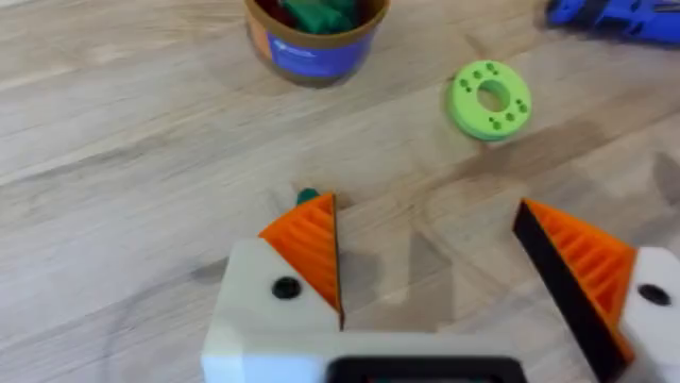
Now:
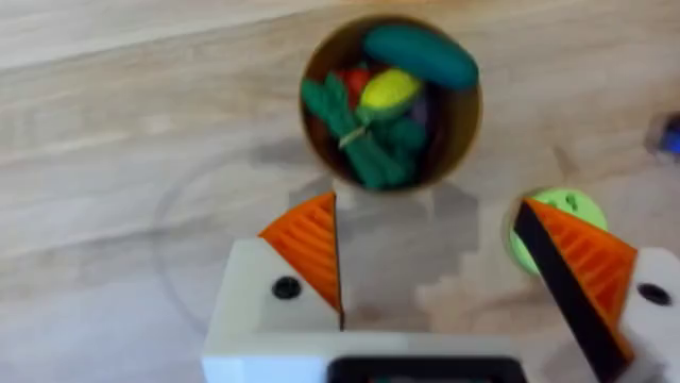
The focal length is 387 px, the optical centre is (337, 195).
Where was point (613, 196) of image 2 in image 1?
[524, 68]
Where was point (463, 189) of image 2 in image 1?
[400, 78]
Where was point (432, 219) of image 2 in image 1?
[380, 106]
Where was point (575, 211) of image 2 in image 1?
[496, 75]
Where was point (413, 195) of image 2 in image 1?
[358, 88]
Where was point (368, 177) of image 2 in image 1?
[309, 19]
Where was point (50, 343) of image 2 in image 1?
out of view
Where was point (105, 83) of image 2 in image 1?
[47, 25]
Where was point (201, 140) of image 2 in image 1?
[150, 65]
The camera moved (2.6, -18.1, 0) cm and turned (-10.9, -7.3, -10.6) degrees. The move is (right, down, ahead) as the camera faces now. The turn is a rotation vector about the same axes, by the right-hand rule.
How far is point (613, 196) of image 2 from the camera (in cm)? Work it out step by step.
Match in image 1: (524, 68)
Lens distortion: small
Corrected for the turn = (524, 68) rotated by (10.9, 7.3, 10.6) degrees = (640, 15)
Disparity in y = 15 - 196 = -181 px
Pixels from centre = 15 - 195 = -180 px
Depth = (focal length * move down - pixels from centre * move ahead) / disparity = (387 * (-18.1) - (-180) * 0) / (-181) = (-7004.7 - 0) / (-181) = -7004.7 / (-181) = 38.7 cm
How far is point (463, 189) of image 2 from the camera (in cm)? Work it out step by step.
Match in image 1: (400, 78)
Lens distortion: small
Corrected for the turn = (400, 78) rotated by (10.9, 7.3, 10.6) degrees = (490, 7)
Disparity in y = 7 - 189 = -182 px
Pixels from centre = 7 - 195 = -188 px
Depth = (focal length * move down - pixels from centre * move ahead) / disparity = (387 * (-18.1) - (-188) * 0) / (-182) = (-7004.7 - 0) / (-182) = -7004.7 / (-182) = 38.5 cm
